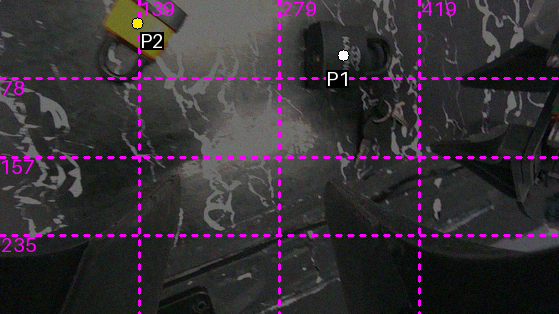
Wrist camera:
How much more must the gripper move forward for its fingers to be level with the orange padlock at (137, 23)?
About 12 cm.

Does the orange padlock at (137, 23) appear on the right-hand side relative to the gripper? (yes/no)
No.

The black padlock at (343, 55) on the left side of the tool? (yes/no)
No.

